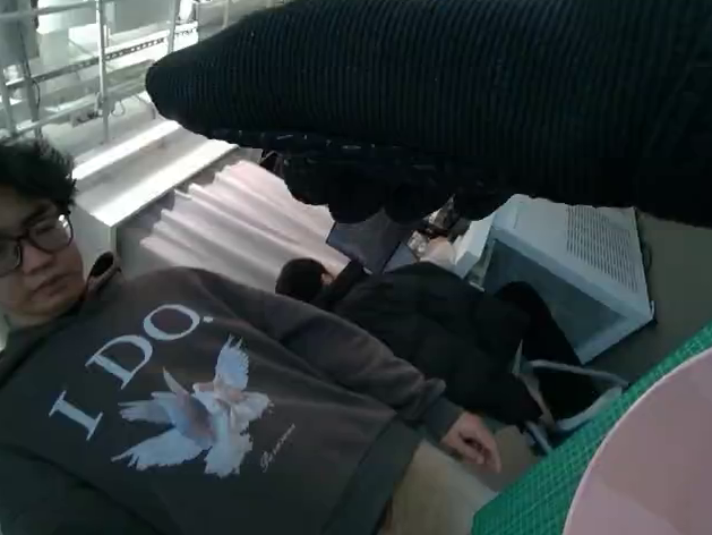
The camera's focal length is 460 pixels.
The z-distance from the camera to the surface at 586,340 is 1.9 m.
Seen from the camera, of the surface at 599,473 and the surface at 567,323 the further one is the surface at 567,323.
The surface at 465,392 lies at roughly 1.2 m from the camera.
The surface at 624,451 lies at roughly 0.2 m from the camera.
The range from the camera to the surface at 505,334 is 1.4 m.
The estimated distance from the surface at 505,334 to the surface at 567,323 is 0.7 m.
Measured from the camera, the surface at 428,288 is 1.4 m away.
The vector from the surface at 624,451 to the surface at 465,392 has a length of 1.0 m.
